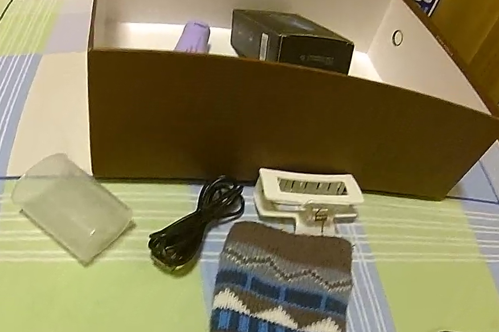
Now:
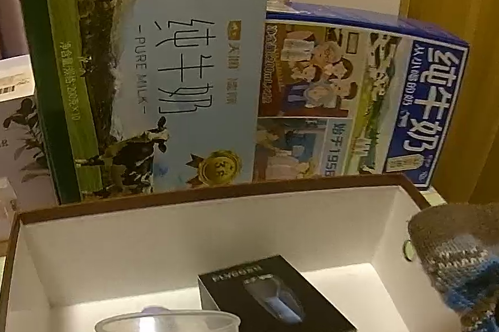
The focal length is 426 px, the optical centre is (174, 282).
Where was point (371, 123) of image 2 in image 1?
out of view
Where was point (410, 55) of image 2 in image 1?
out of view
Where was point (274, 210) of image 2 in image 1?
out of view
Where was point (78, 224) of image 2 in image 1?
out of view
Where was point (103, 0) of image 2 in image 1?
out of view
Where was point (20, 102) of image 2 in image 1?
out of view
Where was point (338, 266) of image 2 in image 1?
hidden
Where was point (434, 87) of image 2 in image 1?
out of view
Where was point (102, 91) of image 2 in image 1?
out of view
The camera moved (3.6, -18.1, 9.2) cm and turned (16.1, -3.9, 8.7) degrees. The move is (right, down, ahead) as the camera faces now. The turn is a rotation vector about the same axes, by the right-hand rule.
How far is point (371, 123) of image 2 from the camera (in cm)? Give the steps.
Same point in image 1: out of view, so can't triangulate
Depth by eye ≈ 44.0 cm
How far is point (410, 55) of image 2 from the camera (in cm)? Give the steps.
Same point in image 1: out of view, so can't triangulate
Depth by eye ≈ 37.3 cm
